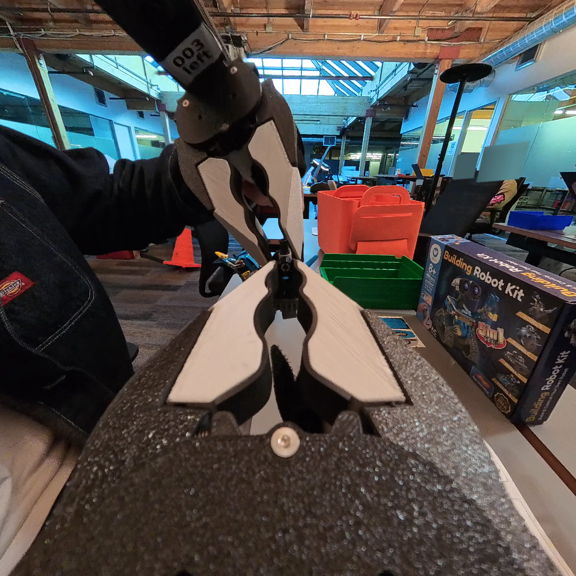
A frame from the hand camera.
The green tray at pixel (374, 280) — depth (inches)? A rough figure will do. 26 in
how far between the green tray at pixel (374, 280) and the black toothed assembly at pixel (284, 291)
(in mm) 560 mm
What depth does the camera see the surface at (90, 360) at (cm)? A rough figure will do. 35 cm
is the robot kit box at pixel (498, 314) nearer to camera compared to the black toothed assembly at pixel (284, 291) nope
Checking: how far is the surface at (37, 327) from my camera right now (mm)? 290 mm
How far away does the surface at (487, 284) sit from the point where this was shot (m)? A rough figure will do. 0.41 m
